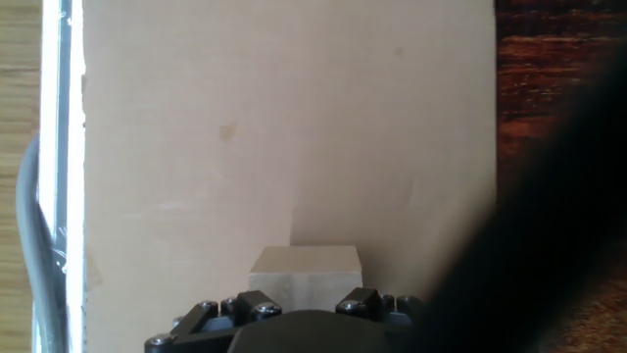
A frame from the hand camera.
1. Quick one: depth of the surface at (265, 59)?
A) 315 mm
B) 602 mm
A) 315 mm
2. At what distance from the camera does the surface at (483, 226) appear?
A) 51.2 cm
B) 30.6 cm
B) 30.6 cm
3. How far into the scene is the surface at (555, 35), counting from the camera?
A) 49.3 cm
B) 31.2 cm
B) 31.2 cm
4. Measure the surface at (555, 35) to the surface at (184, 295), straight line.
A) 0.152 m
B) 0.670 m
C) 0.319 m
C) 0.319 m
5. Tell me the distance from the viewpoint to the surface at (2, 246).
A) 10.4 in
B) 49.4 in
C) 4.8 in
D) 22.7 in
B) 49.4 in
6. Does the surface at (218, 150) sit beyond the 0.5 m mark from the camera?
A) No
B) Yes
A) No
